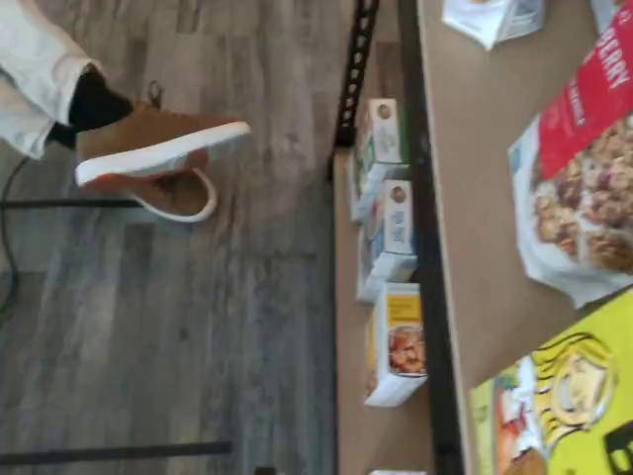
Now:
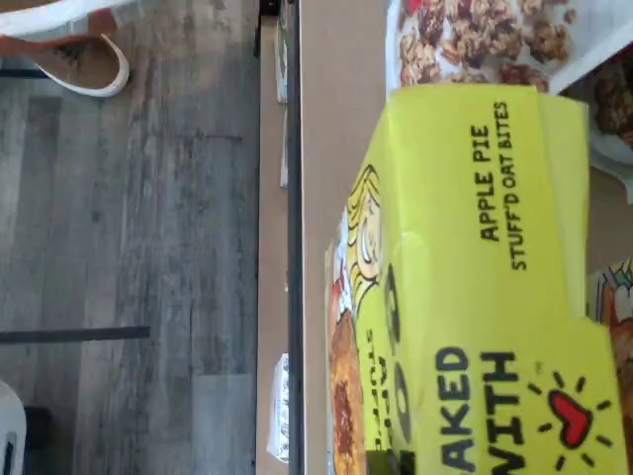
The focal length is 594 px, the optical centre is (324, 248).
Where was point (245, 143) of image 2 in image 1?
[319, 261]
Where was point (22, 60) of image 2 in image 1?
[121, 193]
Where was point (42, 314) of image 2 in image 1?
[131, 431]
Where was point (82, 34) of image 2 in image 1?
[179, 169]
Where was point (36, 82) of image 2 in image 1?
[131, 211]
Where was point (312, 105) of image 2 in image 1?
[453, 252]
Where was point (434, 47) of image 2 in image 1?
[574, 210]
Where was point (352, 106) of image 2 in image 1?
[488, 252]
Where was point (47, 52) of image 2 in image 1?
[146, 185]
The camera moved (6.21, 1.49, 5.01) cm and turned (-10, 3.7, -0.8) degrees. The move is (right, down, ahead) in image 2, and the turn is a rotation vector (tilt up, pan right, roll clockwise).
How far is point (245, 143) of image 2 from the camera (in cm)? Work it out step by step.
Match in image 1: (319, 261)
Lens distortion: small
Without the rotation = (319, 261) rotated by (10, -3.7, 0.8) degrees = (281, 156)
Parallax in x = 281 - 245 = 36 px
Pixels from centre = 281 - 324 = -43 px
Depth = (focal length * move right - pixels from centre * move ahead) / parallax = (594 * 6.21 - (-43) * 5.01) / 36 = (3688.74 - (-215.43)) / 36 = 3904.17 / 36 = 108.4 cm
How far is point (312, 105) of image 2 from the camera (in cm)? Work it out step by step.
Match in image 1: (453, 252)
Lens distortion: small
Without the rotation = (453, 252) rotated by (10, -3.7, 0.8) degrees = (415, 149)
Parallax in x = 415 - 312 = 103 px
Pixels from centre = 415 - 324 = 91 px
Depth = (focal length * move right - pixels from centre * move ahead) / parallax = (594 * 6.21 - 91 * 5.01) / 103 = (3688.74 - 455.91) / 103 = 3232.83 / 103 = 31.4 cm
